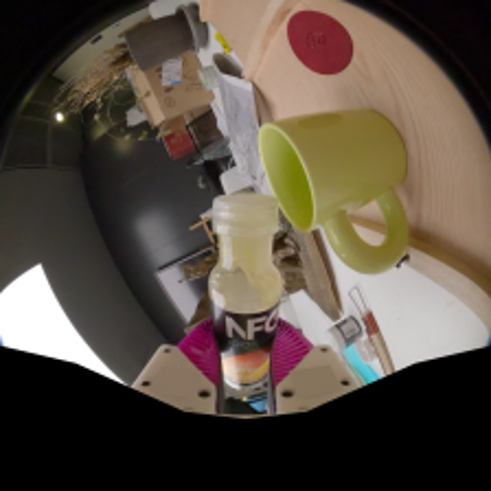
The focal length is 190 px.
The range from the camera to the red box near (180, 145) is 170.1 cm.
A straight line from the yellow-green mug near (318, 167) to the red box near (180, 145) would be 202.2 cm long.
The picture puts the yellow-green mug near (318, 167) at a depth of 8.1 cm.
